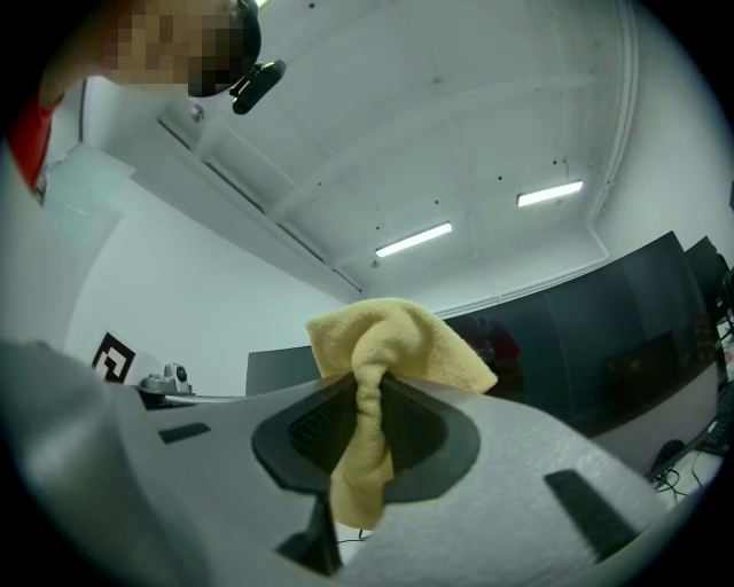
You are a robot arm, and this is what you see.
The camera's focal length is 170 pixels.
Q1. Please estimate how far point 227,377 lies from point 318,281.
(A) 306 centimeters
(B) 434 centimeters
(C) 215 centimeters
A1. (C) 215 centimeters

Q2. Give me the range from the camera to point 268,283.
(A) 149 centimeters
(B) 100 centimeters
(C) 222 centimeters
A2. (C) 222 centimeters

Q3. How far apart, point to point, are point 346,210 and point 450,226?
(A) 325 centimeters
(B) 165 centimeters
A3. (B) 165 centimeters

